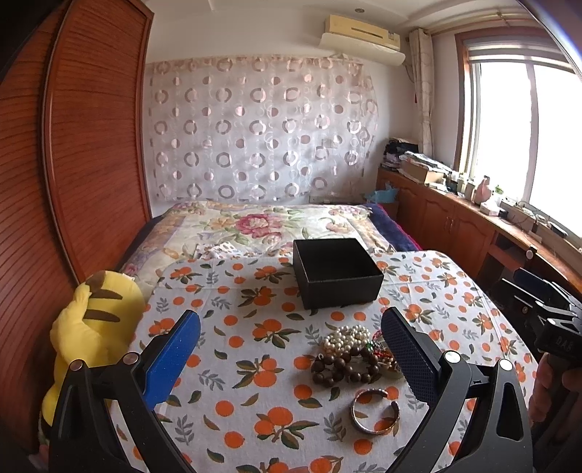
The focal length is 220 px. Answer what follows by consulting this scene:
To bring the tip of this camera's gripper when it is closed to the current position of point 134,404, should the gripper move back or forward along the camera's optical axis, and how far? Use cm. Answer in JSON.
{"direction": "back", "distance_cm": 9.0}

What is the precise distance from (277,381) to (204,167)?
211.9 cm

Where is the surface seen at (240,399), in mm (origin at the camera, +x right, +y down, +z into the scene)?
(-57, 173, 208)

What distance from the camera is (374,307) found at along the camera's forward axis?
0.348 m

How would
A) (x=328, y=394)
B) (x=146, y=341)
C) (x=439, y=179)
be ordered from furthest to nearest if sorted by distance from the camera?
(x=439, y=179) → (x=146, y=341) → (x=328, y=394)

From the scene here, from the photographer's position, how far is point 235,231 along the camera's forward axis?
117.7cm

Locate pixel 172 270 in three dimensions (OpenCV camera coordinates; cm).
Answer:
(-23.8, 4.7, 40.7)

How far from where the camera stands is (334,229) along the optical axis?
4.116 ft

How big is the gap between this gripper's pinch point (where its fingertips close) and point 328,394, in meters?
0.169

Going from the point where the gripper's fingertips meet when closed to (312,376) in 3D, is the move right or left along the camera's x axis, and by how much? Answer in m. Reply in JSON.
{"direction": "right", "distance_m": 0.026}

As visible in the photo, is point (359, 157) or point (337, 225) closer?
point (337, 225)

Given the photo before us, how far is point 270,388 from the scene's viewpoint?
0.738 ft

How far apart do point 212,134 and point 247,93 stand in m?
0.510

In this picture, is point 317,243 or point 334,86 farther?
point 334,86

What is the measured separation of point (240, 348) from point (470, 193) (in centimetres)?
191.5

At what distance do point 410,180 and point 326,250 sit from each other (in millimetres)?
1750

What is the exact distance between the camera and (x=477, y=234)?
1067 mm

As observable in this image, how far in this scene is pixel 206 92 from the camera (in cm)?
159.8

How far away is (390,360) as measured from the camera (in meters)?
0.236

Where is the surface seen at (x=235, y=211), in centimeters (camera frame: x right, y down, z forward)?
(-35.6, -23.3, 140.3)

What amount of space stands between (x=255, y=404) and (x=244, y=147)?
6.866ft

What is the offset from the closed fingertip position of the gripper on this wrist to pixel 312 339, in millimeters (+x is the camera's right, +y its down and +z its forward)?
(30, 93, 162)

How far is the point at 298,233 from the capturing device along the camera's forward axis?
1.188 metres

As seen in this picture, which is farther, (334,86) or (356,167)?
(356,167)

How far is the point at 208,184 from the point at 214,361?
6.813 feet

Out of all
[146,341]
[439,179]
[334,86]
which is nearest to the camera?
[146,341]

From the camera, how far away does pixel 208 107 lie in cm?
167.7
